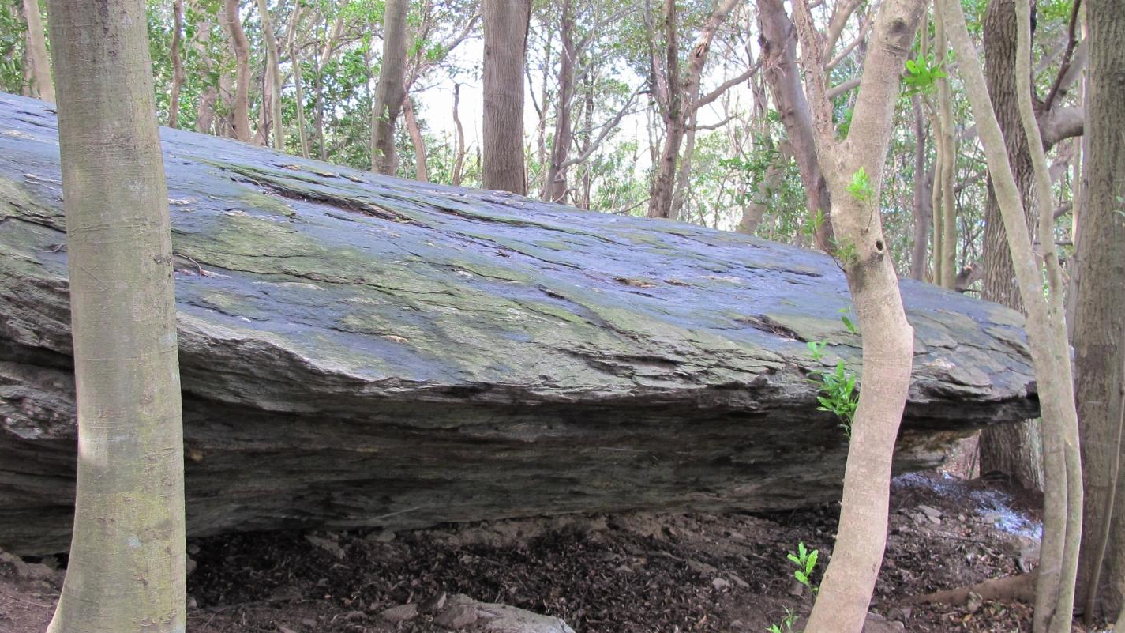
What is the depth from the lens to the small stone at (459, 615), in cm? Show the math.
Edges: (435, 616), (479, 616)
True span parallel to the image plane ≈ 22.3 cm
Apparent span = 479 - 435 = 44 px
Focal length ≈ 910 px
Distance = focal length × true span / apparent span = 910 × 22.3 / 44 = 461.2 cm
